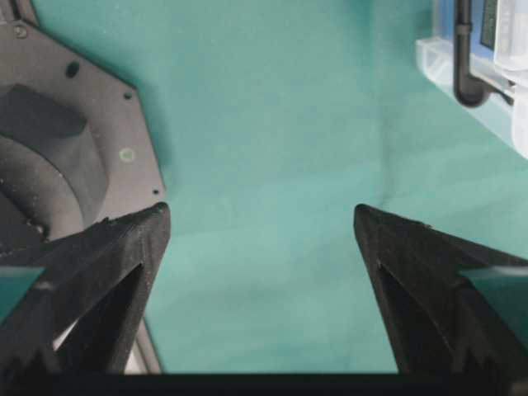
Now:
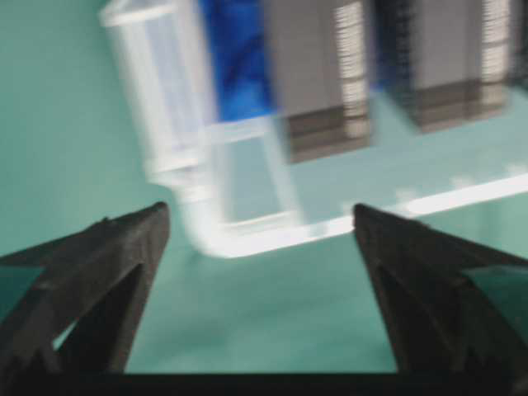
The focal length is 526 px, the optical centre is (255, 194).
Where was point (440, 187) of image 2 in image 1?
out of view
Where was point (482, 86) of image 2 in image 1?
out of view
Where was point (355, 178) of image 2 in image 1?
out of view
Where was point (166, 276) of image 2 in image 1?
[347, 226]
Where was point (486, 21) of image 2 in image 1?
out of view
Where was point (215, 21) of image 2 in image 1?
out of view
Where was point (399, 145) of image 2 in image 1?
out of view
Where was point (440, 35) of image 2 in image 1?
out of view
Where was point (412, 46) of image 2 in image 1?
out of view
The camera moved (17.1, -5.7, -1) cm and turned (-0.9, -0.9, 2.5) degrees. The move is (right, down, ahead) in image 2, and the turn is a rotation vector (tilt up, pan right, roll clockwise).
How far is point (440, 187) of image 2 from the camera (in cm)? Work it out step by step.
In image 1: out of view, so can't triangulate
Depth ≈ 28.9 cm
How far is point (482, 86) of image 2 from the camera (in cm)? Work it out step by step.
In image 1: out of view, so can't triangulate
Depth ≈ 30.1 cm
